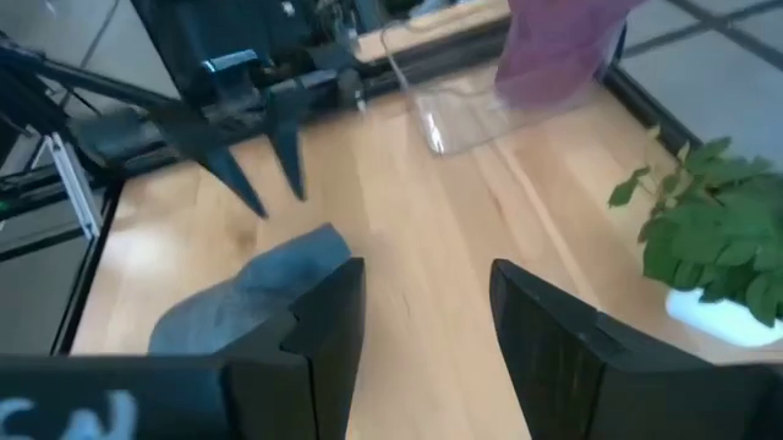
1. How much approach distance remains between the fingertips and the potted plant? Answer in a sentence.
Counting only the direction the gripper points, the potted plant is ahead of the jaw tips by 0.125 metres.
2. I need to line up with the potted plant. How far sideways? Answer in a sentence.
In the left-right direction, the potted plant is displaced from the claw by 0.183 metres right.
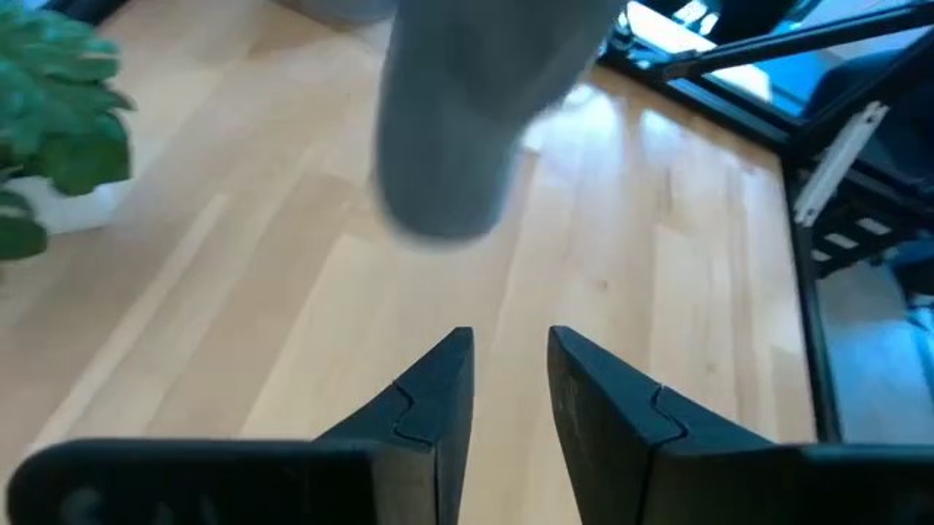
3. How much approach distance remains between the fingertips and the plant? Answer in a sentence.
Counting only the direction the gripper points, the plant is ahead of the jaw tips by 0.130 metres.
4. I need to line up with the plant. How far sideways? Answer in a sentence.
In the left-right direction, the plant is displaced from the claw by 0.202 metres left.
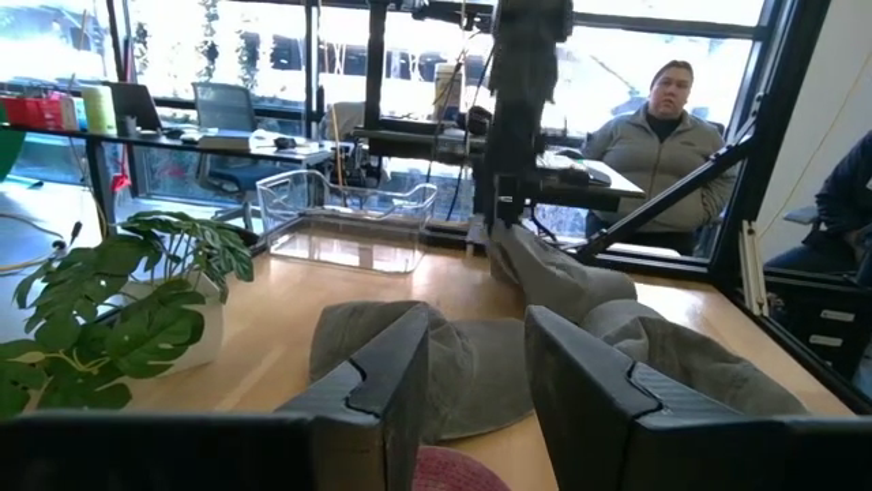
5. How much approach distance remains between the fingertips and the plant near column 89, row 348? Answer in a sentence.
Counting only the direction the gripper points, the plant near column 89, row 348 is ahead of the jaw tips by 0.172 metres.
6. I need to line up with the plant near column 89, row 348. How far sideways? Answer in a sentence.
In the left-right direction, the plant near column 89, row 348 is displaced from the claw by 0.262 metres left.
